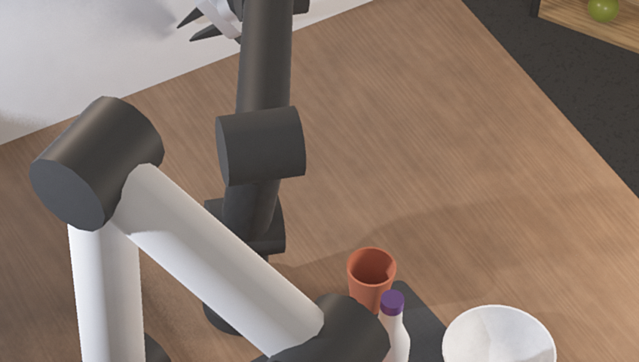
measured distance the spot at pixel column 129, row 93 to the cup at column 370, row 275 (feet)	1.7
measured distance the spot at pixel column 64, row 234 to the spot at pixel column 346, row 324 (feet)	2.5
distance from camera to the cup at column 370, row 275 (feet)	8.4
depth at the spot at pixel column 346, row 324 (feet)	6.5
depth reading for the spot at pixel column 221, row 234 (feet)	6.4
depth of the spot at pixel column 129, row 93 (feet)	9.2
